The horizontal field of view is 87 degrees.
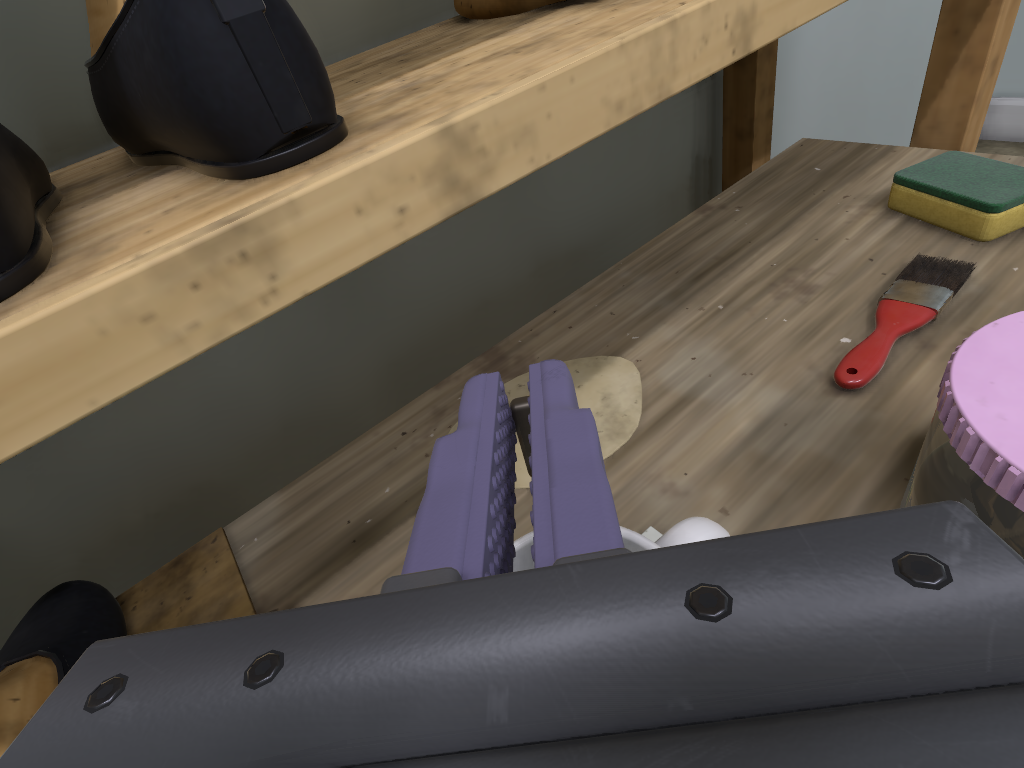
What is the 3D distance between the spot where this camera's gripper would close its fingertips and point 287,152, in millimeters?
136

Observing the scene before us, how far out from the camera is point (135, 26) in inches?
7.63

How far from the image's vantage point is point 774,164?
2.000ft

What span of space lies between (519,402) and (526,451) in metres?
0.016

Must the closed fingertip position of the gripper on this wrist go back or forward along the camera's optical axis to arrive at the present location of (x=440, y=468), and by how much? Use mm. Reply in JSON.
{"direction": "back", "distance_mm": 41}

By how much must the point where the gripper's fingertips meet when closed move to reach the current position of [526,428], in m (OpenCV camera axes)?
(0.001, 0.009, 0.000)

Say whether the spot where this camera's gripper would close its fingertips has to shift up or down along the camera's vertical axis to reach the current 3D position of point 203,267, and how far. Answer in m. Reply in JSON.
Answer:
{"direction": "up", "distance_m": 0.041}

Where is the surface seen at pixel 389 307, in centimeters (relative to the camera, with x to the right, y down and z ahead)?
(-13.4, -8.4, 58.6)

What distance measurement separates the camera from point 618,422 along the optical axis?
1.215ft

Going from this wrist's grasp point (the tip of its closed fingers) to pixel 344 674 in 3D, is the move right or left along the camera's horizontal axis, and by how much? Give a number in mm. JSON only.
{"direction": "left", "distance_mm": 21}

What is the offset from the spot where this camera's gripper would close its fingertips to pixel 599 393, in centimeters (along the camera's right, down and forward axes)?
(6.2, 0.3, 24.4)

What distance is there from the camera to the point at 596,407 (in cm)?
38.6

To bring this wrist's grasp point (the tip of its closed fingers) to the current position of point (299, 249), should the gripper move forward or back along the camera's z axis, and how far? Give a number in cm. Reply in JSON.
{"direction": "forward", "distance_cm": 3.4}

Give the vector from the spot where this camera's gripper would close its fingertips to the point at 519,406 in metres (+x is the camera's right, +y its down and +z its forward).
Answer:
(-0.001, 0.003, -0.002)

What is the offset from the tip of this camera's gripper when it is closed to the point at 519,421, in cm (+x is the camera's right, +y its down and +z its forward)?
(-0.1, 0.7, -0.1)

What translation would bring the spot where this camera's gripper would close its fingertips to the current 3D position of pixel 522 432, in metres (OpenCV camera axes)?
(0.000, 0.010, 0.001)

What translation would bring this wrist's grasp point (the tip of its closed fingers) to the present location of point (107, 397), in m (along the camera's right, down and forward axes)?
(-0.131, 0.000, 0.017)

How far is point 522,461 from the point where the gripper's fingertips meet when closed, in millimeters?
218
